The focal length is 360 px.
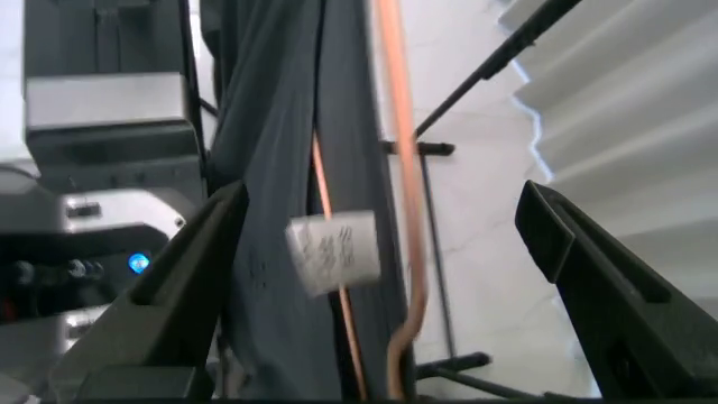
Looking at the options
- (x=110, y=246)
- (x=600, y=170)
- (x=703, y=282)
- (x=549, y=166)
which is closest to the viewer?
(x=110, y=246)

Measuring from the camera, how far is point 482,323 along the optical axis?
1.195m

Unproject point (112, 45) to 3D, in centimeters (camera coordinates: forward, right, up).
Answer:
(35.4, -24.0, 15.4)

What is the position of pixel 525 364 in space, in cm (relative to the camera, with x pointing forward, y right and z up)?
(120.7, 56.7, -54.4)

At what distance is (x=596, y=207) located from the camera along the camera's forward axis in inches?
49.54

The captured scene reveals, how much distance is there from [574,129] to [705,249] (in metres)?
0.550

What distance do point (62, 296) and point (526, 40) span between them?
834mm

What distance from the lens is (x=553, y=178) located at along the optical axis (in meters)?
1.392

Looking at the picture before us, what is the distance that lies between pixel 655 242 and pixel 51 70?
1.391 metres

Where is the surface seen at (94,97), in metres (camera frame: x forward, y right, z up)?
(0.336, -0.245, 0.098)

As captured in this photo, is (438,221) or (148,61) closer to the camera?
(148,61)

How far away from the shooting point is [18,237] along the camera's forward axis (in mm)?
301

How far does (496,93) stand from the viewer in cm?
147.5

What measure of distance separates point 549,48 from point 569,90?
20.0cm

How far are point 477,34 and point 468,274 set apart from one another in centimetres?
100.8

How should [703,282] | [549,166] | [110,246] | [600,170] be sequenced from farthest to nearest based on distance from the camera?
1. [549,166]
2. [600,170]
3. [703,282]
4. [110,246]

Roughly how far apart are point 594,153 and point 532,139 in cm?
25.5

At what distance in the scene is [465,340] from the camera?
1.158 meters

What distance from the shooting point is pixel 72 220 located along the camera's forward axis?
31.7cm

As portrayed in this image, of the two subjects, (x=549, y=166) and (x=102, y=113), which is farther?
(x=549, y=166)

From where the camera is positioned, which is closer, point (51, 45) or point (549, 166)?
point (51, 45)

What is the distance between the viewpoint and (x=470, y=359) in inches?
44.17

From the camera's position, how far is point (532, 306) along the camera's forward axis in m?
1.273
